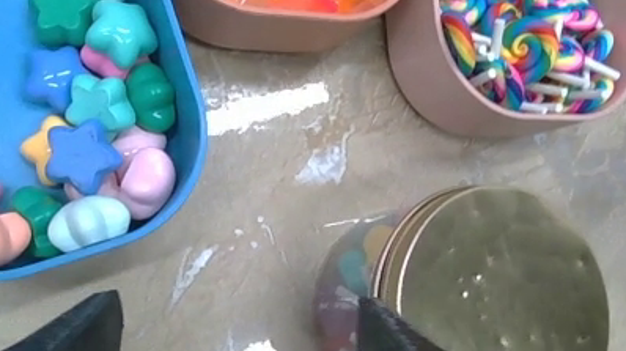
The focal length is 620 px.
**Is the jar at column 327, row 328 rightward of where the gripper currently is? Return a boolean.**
True

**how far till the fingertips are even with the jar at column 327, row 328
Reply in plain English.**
Counting only the direction the gripper points, the jar at column 327, row 328 is ahead of the jaw tips by 37 millimetres.

